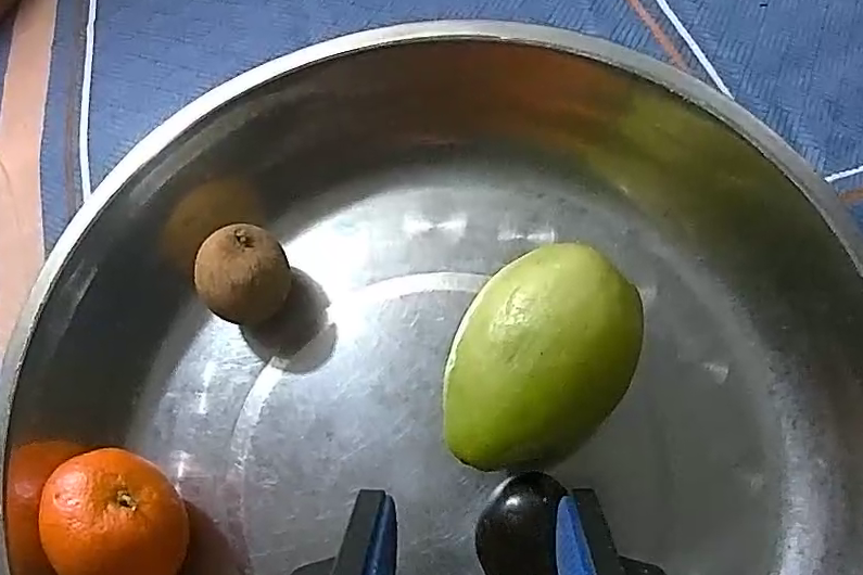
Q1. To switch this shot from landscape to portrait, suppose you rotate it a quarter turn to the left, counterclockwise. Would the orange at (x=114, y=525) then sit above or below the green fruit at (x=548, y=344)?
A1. below

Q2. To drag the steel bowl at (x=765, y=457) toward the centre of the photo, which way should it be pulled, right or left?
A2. left

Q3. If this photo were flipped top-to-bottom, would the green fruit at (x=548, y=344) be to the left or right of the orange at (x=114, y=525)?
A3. right

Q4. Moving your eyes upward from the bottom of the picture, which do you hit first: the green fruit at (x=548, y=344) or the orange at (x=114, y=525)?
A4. the orange

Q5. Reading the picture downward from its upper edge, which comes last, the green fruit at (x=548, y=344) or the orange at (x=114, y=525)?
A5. the orange

